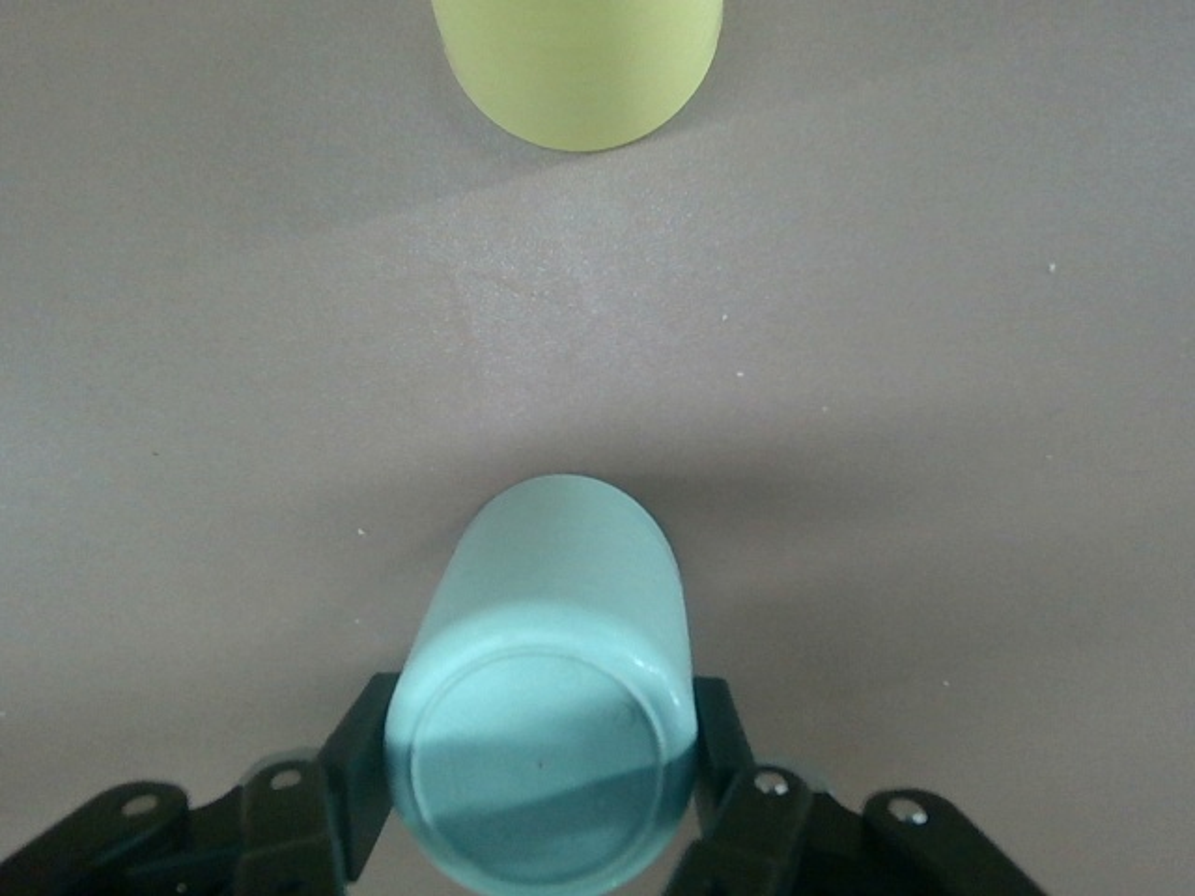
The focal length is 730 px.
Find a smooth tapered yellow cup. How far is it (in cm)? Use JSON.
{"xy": [583, 75], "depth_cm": 15.8}
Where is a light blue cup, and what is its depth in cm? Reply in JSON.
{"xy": [542, 723], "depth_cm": 12.4}
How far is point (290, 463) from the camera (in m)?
0.20
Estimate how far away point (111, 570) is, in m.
0.21
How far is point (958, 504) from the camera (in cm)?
20.0
